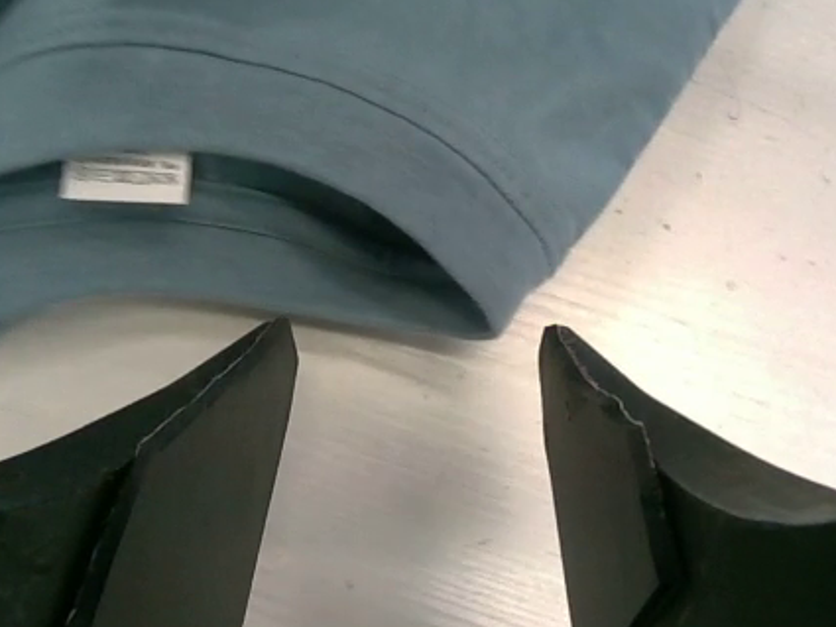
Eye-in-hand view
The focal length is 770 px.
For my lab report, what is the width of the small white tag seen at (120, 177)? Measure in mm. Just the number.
10

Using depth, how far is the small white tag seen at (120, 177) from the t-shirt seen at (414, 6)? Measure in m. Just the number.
0.072

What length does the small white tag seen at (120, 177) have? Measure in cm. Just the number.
2.5

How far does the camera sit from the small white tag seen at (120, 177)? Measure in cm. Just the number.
15.9

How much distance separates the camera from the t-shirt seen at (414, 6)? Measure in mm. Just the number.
169

